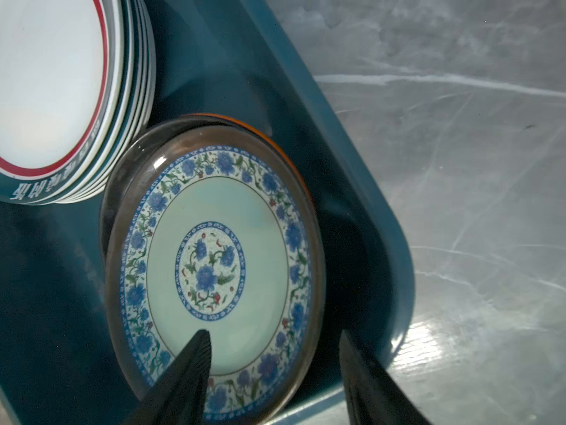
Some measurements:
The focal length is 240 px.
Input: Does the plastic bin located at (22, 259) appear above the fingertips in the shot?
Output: Yes.
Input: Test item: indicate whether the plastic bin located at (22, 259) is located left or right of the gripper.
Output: Easy: left.
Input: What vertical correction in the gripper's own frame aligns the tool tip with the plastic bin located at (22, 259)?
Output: It's 1.1 inches down in the gripper's frame.
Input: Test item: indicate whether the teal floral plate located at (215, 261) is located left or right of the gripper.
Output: Easy: left.
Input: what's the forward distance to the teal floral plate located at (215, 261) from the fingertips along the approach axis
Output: Something like 2.1 inches.
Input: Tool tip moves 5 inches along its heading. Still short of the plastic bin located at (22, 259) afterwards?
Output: No.
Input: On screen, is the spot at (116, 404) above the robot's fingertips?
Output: No.
